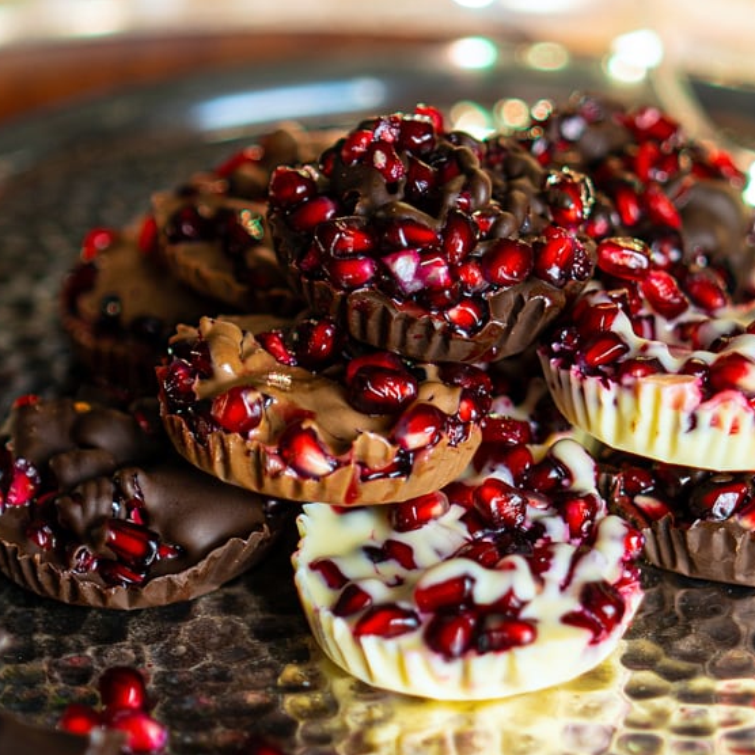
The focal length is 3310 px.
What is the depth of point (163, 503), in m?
0.498
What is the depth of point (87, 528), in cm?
49.7
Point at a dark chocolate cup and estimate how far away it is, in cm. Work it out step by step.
Position in the image: (326, 484)
Edges: (177, 452), (466, 471)
Span in pixels = √((466 − 177)² + (471 − 452)²) = 290 px
Real span ≈ 4.3 cm
Distance from the camera = focal length × real span / span in pixels = 3310 × 4.3 / 290 = 49.1 cm
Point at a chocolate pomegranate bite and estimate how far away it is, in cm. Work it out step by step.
Position in the image: (475, 576)
Edges: (307, 613), (641, 542)
Span in pixels = √((641 − 307)² + (613 − 542)²) = 341 px
Real span ≈ 5.0 cm
Distance from the camera = focal length × real span / span in pixels = 3310 × 5.0 / 341 = 48.5 cm
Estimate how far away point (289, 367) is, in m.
0.507
